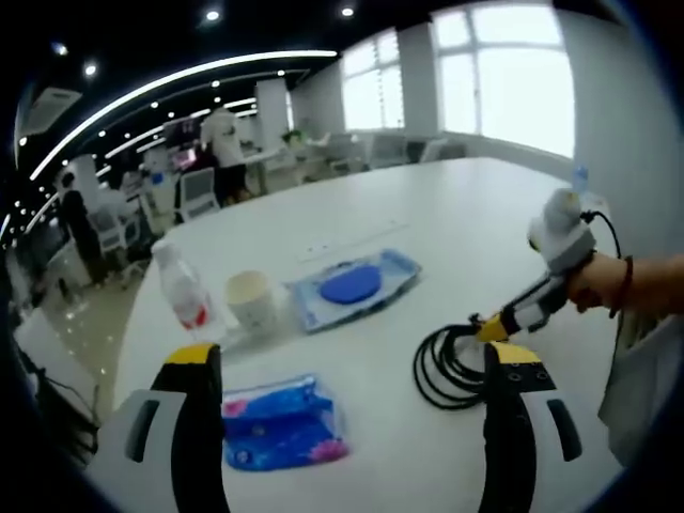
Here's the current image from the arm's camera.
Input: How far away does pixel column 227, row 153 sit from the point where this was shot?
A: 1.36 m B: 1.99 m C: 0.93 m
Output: B
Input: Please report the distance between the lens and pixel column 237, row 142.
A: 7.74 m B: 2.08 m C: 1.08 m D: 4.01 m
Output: B
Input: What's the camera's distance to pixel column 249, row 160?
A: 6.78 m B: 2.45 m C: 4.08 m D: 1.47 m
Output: B
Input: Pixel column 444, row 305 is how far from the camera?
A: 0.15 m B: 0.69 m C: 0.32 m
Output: C
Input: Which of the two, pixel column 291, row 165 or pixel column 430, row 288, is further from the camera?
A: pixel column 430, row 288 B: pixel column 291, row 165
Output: B
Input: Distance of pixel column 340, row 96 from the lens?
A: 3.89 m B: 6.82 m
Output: A
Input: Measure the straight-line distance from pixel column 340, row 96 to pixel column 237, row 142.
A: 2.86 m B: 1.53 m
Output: A
